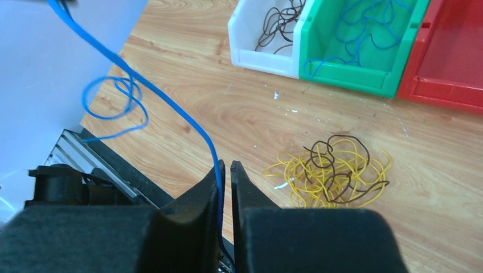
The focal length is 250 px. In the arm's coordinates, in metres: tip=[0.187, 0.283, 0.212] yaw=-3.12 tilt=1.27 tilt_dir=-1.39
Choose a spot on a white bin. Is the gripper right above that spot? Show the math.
White bin: at (279, 63)
Spot straight below the gripper: (305, 200)
Error right in the image ≈ -0.009 m
Error up in the image ≈ 0.187 m
Image right, in the arm's axes = (cos(yaw), sin(yaw)) = (cos(-3.12), sin(-3.12)) = (-1.000, -0.022)
Image up, in the arm's axes = (-sin(yaw), cos(yaw)) = (0.022, -1.000)
Move = error right × image right + error up × image up = -0.009 × (-1.000, -0.022) + 0.187 × (0.022, -1.000) = (0.013, -0.187) m
Target = tip + move = (0.187, 0.283) + (0.013, -0.187) = (0.200, 0.096) m
Distance to move = √(0.013² + (-0.187)²) = 0.187 m
Lined up (within 0.02 m)? 0.187 ≥ 0.02, so no
